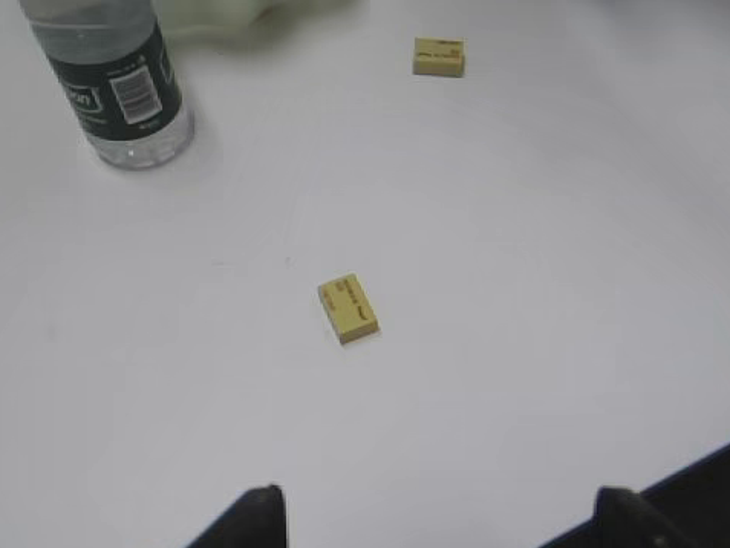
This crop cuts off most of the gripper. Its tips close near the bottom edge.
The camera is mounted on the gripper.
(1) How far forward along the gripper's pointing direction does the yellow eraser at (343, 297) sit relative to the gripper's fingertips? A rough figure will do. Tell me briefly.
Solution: Around 266 mm to go.
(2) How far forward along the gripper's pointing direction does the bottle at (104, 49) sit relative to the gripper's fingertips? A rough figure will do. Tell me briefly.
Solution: Around 297 mm to go.
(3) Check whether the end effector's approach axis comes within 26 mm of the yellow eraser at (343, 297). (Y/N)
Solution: N
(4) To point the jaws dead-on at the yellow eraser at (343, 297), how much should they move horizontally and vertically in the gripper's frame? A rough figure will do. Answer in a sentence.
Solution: Move the gripper 43 mm to the left and 45 mm down.
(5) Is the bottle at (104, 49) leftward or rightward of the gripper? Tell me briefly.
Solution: Left, as far as I can tell.
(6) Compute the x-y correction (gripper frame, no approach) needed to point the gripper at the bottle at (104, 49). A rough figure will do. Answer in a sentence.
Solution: To center the bottle at (104, 49) on the tool axis, the gripper moves 158 mm to the left and 72 mm up.
